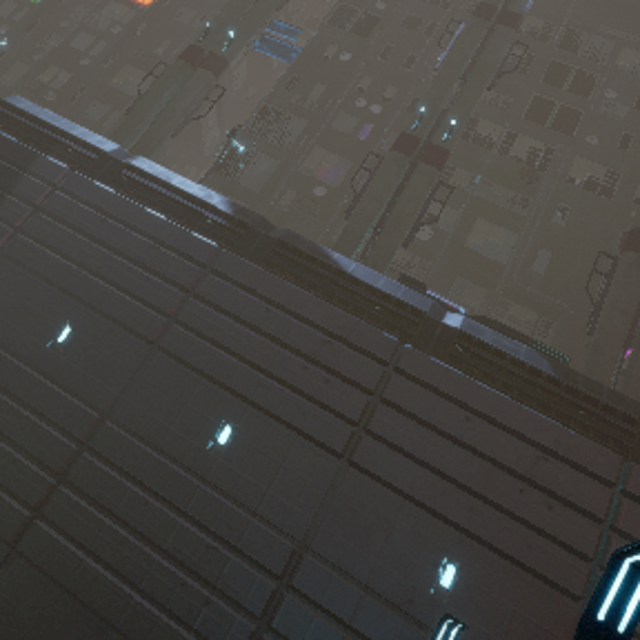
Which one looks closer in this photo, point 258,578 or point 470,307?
point 258,578

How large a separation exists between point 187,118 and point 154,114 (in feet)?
5.10

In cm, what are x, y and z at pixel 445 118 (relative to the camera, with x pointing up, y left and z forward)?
(849, -521, 2955)

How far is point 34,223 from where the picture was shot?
70.9 feet

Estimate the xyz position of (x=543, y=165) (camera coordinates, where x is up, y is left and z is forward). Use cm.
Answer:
(815, -1136, 3744)

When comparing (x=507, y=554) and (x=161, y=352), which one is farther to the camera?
(x=161, y=352)

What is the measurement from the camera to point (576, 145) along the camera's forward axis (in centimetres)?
3788

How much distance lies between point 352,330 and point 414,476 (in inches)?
160

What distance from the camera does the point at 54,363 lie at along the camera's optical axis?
2014 cm

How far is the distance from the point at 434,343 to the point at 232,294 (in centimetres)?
594

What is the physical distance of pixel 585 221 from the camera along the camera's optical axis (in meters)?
36.0

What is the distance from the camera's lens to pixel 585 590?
61.8 ft

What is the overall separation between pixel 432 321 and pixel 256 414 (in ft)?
19.1

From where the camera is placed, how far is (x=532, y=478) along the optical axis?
19640mm

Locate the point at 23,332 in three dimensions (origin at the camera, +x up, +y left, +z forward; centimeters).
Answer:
(-33, 870, 2044)

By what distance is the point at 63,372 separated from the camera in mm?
20073

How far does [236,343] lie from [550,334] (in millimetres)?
18939

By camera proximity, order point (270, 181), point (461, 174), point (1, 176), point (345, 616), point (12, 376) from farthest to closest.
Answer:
point (461, 174), point (270, 181), point (1, 176), point (12, 376), point (345, 616)

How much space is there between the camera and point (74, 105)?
37091mm

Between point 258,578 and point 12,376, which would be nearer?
point 258,578

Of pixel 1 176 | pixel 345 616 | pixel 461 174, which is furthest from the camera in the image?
pixel 461 174

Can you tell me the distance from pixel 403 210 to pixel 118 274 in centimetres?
1169

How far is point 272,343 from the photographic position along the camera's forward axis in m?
20.8
